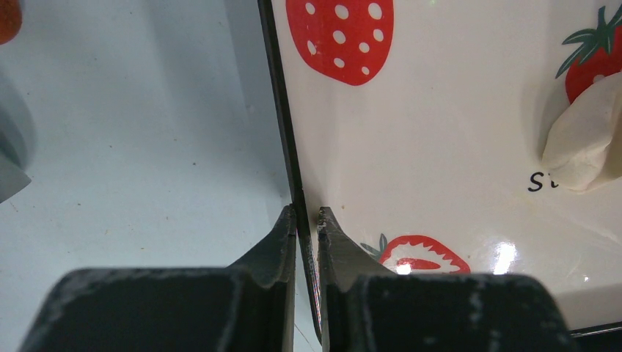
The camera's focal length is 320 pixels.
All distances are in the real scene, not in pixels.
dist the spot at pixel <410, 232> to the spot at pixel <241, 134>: 10.1 cm
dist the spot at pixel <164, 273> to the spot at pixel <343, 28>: 12.3 cm
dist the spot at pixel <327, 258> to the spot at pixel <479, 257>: 13.2 cm
